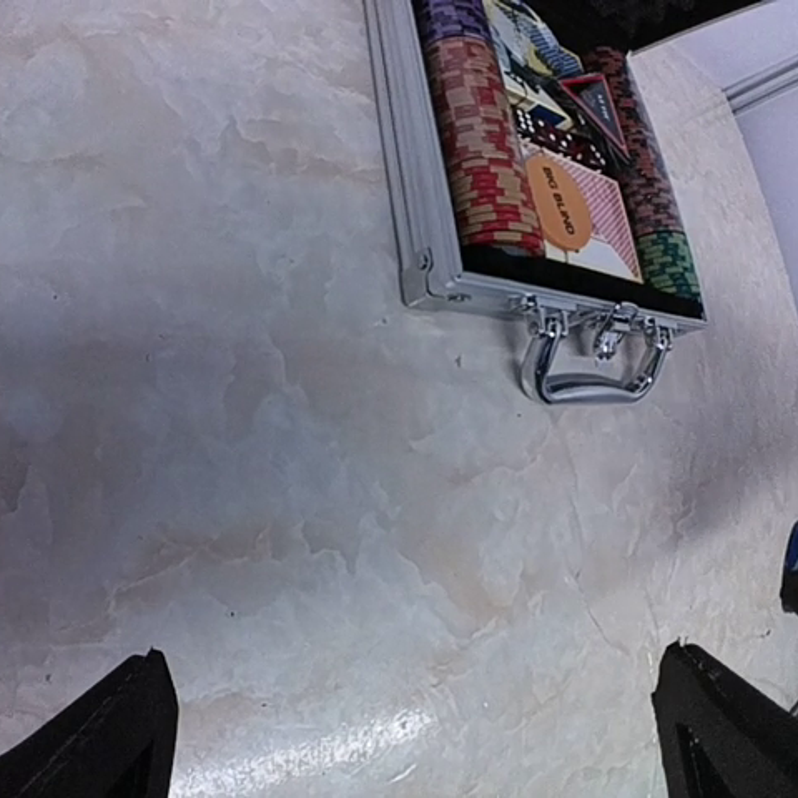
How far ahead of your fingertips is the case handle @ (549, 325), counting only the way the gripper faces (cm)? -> 16.1 cm more.
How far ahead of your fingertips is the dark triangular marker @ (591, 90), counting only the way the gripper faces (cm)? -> 28.3 cm more.
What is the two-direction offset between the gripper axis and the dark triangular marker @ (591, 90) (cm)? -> Go 10.7 cm to the right and 11.8 cm up.
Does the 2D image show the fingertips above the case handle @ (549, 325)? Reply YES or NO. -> NO.
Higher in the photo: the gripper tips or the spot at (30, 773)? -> The gripper tips are higher in the photo.
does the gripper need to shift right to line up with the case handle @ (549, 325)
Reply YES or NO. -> YES
